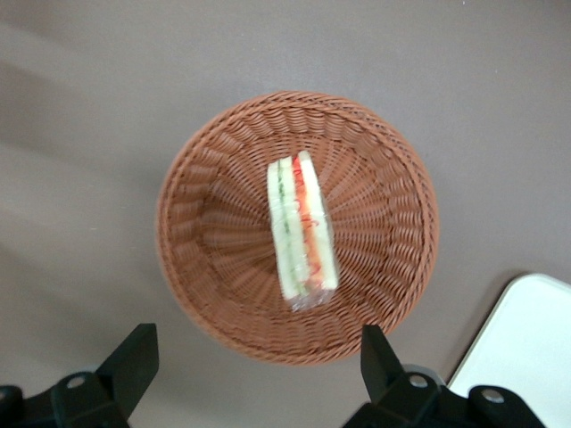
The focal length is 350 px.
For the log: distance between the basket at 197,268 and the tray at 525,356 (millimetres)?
About 421 millimetres.
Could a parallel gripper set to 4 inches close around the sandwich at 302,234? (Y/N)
Y
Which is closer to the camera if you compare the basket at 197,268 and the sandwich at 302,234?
The sandwich is in front.
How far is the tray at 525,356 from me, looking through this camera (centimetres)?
Maybe 43.3 centimetres.
